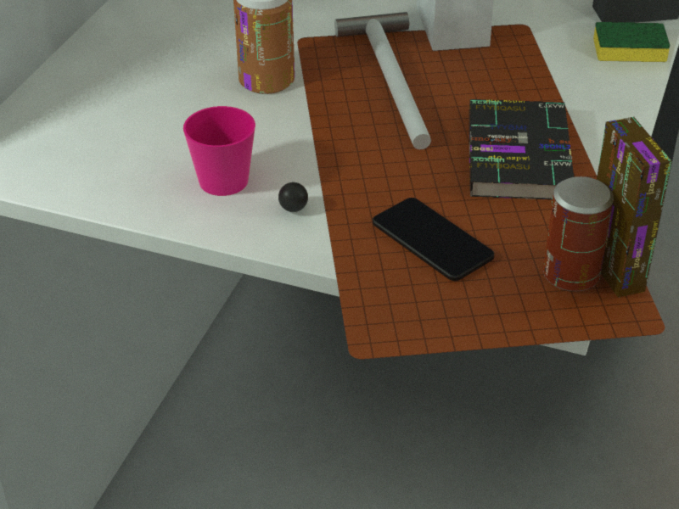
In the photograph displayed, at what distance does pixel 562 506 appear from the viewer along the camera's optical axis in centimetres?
234.5

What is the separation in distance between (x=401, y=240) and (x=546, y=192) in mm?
207

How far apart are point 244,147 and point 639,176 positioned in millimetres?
488

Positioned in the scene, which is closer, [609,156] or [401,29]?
[609,156]

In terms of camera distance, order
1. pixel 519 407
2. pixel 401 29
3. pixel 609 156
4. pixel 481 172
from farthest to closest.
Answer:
pixel 519 407 > pixel 401 29 > pixel 481 172 > pixel 609 156

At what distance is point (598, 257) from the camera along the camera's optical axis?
141.0 cm

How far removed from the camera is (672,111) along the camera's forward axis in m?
2.519

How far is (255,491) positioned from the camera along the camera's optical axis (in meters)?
2.375

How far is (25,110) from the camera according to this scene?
173.0 centimetres

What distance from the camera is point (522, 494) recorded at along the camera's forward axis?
2.367 m

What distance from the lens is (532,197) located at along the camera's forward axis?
1.572m

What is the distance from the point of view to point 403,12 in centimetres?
188.3

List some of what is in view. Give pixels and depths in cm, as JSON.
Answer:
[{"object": "phone", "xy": [434, 238], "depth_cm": 149.9}, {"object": "cup", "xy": [221, 161], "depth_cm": 153.3}]

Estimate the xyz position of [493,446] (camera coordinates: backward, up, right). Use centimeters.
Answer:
(-245.8, -38.0, 30.4)

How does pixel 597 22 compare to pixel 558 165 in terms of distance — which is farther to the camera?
pixel 597 22

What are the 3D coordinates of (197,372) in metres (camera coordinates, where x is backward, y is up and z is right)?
(-2.616, -0.249, -0.299)

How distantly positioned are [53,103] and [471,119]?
0.583 m

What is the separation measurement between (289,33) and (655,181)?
1.986ft
